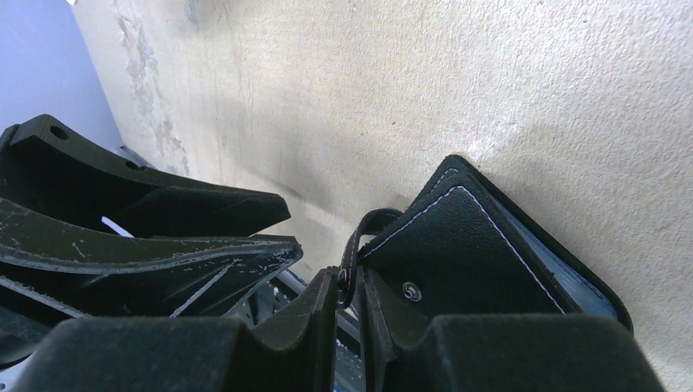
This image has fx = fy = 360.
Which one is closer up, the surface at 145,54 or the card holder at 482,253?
card holder at 482,253
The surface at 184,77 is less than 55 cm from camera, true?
Yes
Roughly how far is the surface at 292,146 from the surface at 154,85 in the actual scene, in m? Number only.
0.212
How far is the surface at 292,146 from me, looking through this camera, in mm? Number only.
209
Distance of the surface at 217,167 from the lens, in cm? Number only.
30.2
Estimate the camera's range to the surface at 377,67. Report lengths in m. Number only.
0.143
